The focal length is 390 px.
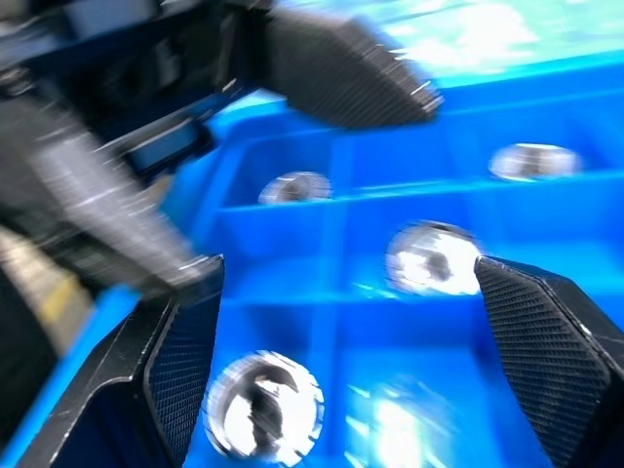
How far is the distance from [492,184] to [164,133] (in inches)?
4.55

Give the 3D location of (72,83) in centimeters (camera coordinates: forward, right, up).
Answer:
(8.4, -5.3, 3.4)

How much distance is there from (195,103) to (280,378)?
0.089m

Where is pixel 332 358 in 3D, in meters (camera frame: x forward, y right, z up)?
(0.125, 0.008, -0.040)

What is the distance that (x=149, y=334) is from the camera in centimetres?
6.5

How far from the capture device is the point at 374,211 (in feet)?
0.506

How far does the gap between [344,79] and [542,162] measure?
10.8cm

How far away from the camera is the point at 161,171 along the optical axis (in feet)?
0.367

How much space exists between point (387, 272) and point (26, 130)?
12.5cm

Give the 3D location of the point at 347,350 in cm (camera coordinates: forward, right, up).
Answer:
(13.7, 1.4, -4.1)

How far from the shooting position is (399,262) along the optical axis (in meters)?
0.144

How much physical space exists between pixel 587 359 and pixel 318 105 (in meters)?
0.083

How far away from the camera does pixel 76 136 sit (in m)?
0.069

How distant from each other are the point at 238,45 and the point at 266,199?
86 millimetres

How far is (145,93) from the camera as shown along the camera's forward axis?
10.1cm

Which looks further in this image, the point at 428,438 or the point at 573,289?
the point at 428,438

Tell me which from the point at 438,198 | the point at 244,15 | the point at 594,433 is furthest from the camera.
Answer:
the point at 438,198

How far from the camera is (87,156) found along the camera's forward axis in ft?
0.220

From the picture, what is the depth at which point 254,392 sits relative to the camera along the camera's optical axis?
0.123 metres

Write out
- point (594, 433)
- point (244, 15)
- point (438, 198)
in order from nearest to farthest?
point (594, 433) < point (244, 15) < point (438, 198)

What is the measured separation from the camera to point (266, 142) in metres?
0.187

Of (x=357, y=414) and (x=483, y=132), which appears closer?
(x=357, y=414)

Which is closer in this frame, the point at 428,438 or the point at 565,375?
the point at 565,375
